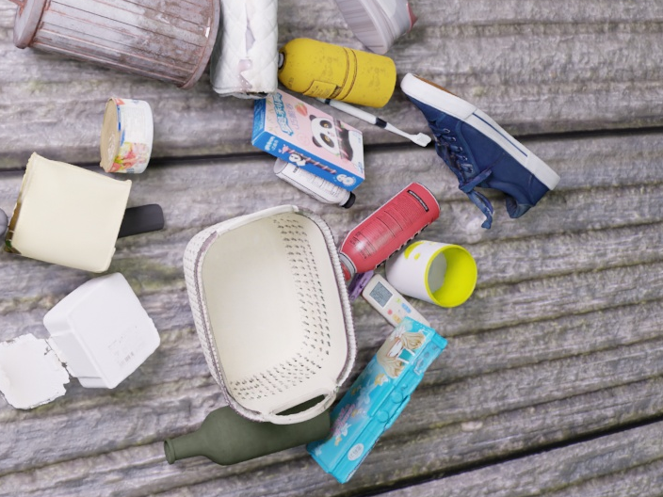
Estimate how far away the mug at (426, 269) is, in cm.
117.2
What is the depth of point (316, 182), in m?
1.107
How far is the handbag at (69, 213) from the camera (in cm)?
95.8
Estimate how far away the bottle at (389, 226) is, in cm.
116.0
